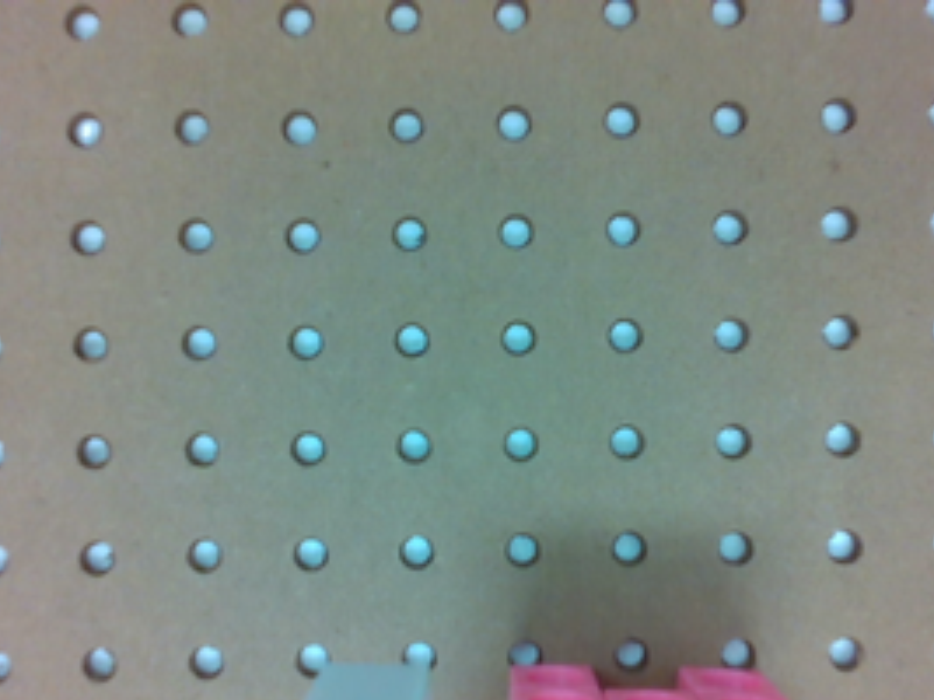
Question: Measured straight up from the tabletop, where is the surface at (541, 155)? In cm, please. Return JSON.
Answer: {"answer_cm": 0.0}

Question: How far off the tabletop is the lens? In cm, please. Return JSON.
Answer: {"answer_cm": 25.5}

